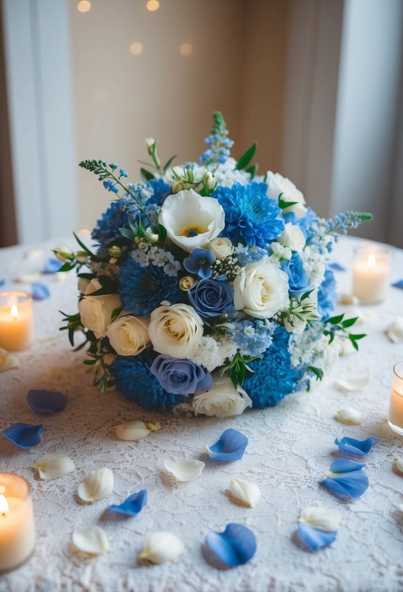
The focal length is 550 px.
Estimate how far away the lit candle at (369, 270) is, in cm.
138.7
